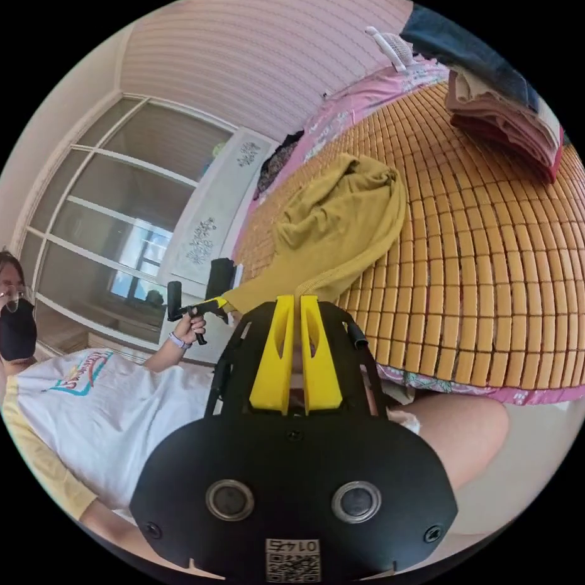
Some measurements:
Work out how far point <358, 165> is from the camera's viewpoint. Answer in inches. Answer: 14.8 in
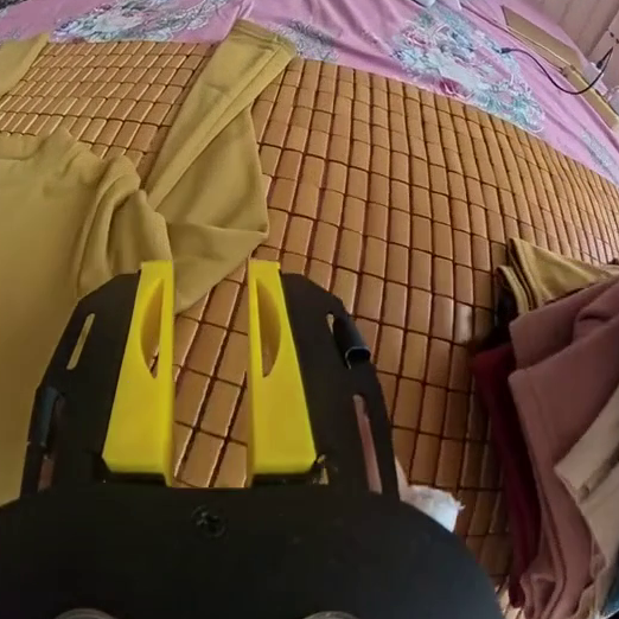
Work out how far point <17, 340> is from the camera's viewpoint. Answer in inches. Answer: 8.5 in
